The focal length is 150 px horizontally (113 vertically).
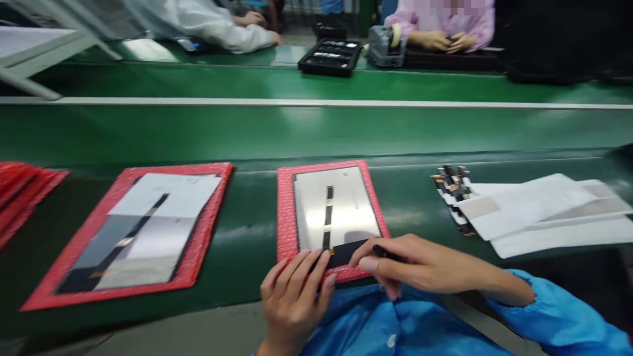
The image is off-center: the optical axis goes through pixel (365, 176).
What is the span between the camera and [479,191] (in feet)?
1.22

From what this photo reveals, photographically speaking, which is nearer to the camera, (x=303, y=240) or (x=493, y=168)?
(x=303, y=240)

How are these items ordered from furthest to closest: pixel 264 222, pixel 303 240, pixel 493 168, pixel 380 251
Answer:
1. pixel 493 168
2. pixel 264 222
3. pixel 303 240
4. pixel 380 251

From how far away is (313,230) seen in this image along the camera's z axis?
0.28 m

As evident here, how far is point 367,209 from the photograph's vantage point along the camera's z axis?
0.31m

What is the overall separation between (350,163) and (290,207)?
17.5 cm

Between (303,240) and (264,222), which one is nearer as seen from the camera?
(303,240)

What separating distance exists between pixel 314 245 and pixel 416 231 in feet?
0.64

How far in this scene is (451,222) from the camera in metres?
0.33

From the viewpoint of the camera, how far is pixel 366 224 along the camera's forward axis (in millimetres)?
295

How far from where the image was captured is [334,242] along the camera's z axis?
27.6 centimetres

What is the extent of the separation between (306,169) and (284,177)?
5.0cm

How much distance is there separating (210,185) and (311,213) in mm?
229

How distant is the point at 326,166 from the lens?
0.35m

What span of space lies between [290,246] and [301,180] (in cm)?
16.0

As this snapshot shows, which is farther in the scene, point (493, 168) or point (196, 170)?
point (493, 168)

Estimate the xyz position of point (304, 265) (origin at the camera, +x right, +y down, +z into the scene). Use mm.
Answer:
(-93, 179, 235)

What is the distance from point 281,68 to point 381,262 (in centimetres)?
95.9

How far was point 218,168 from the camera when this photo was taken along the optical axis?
337 millimetres

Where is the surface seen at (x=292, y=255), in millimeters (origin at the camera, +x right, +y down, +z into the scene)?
(-125, 177, 262)

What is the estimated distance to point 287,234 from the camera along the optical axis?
0.915 feet

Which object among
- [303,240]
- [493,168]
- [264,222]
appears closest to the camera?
[303,240]

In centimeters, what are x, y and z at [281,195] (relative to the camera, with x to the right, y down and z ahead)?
(-16.9, 4.9, 31.1)
